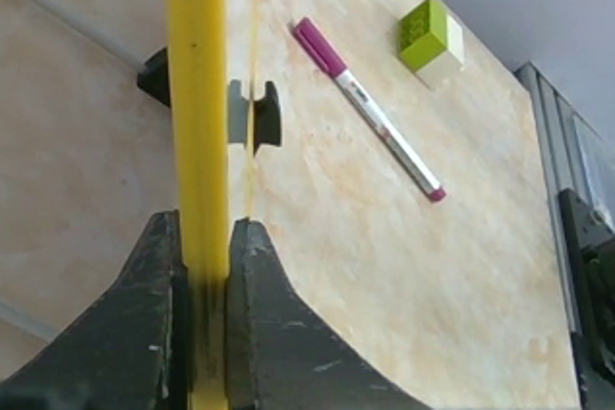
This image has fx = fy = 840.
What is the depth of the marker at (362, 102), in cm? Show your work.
Real size ≈ 14.1 cm
Edge pixels: (298, 23), (440, 198)
Size in the image = √((440 - 298)² + (198 - 23)²) = 225 px
Depth = focal length · real size / size in the image = 840 · 14.1 / 225 = 52.6 cm
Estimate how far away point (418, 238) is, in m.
0.488
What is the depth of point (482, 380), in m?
0.443
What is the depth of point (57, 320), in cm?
27.1
